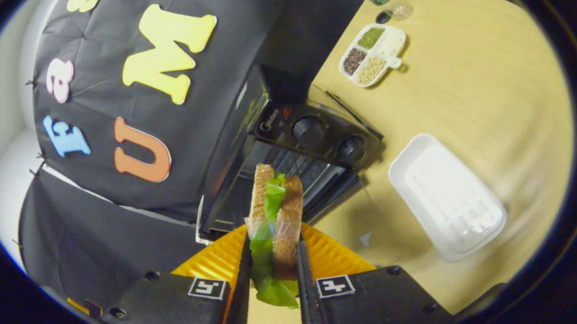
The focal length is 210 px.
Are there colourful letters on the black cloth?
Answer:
Yes, there are.
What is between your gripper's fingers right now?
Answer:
I'm holding a sandwich made of bread with a green leaf in it.
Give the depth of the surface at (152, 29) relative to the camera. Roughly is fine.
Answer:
15 inches.
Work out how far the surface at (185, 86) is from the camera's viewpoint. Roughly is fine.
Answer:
22 inches.
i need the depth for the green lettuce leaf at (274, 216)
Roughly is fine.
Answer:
5 inches.
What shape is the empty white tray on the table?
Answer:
The white tray is rectangular with rounded corners.
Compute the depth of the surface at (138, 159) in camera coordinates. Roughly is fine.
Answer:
27 inches.
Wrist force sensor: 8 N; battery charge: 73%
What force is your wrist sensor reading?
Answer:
My wrist force sensor reads 8 N.
